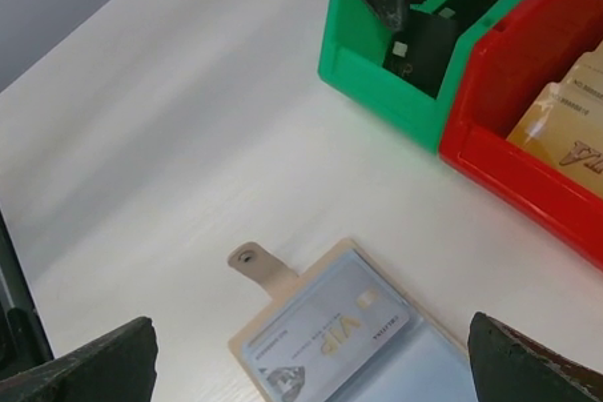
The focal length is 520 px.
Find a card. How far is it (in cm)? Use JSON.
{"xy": [337, 324], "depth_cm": 30.6}
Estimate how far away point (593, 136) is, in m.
0.285
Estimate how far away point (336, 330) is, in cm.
30.4
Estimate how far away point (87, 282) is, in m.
0.408
